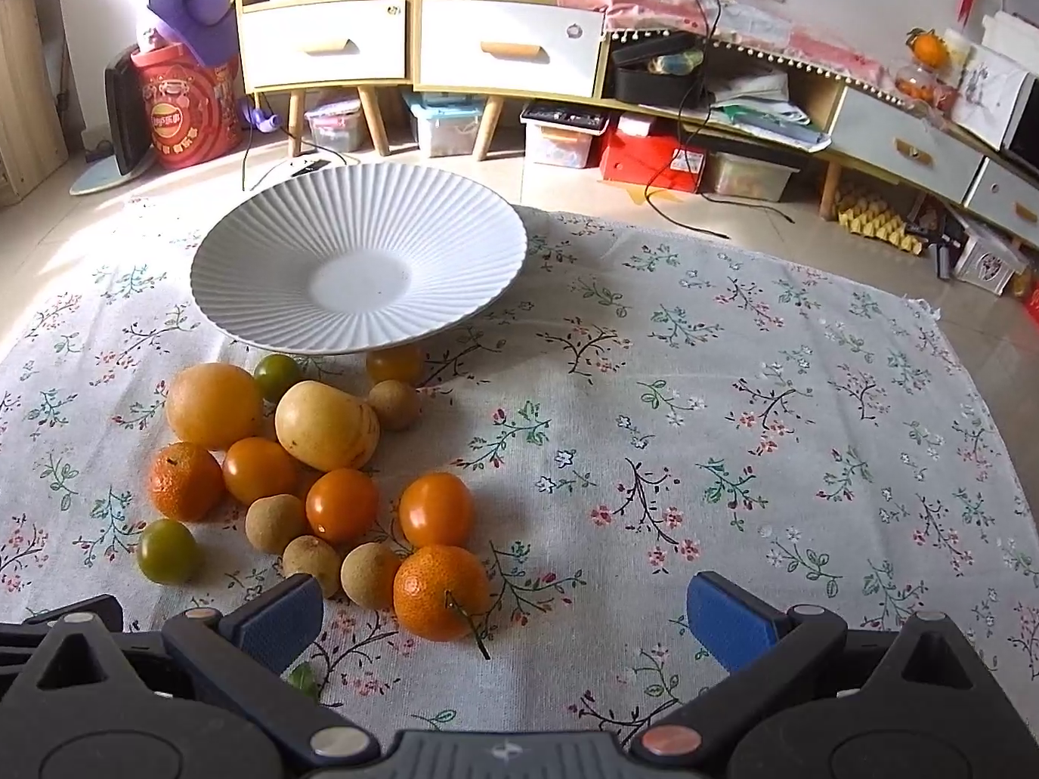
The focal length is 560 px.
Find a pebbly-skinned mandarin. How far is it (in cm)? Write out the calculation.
Pixel: (440, 591)
Opposite edges: (393, 593), (489, 593)
Apparent span = 489 - 393 = 96 px
Actual span ≈ 3.5 cm
Depth = focal length × actual span / apparent span = 560 × 3.5 / 96 = 20.4 cm
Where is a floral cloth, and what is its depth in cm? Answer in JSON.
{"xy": [737, 424], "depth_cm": 29.2}
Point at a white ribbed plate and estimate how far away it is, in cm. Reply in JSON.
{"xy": [359, 276], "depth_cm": 33.8}
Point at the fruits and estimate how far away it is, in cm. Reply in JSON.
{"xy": [342, 507], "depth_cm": 22.0}
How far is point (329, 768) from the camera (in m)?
0.050
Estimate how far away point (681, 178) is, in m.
1.088
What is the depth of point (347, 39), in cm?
86.2
